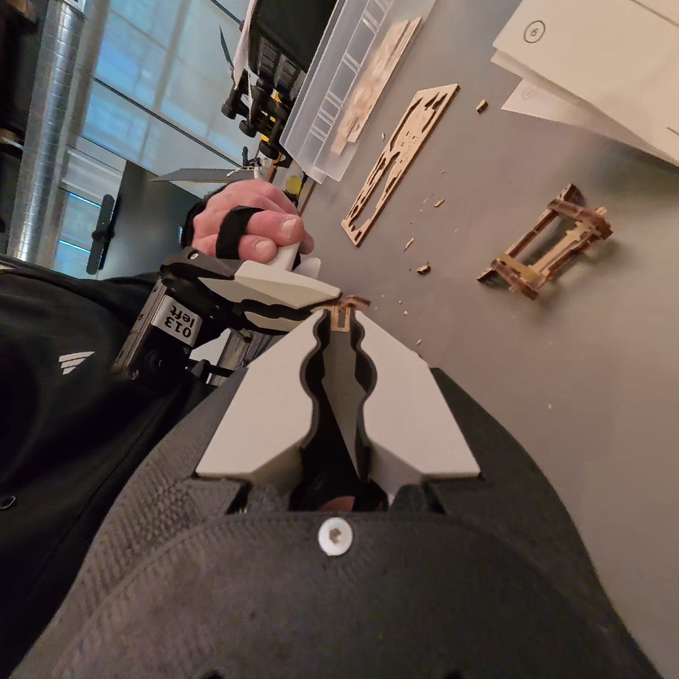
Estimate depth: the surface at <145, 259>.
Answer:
About 338.4 cm.
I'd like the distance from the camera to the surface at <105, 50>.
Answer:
350.4 cm or so.
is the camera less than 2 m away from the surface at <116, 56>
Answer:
No.
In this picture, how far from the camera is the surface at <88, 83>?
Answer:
Its depth is about 350.4 cm.
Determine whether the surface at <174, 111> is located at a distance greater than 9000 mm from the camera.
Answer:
No.
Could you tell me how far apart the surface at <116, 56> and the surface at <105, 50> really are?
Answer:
10.8 cm
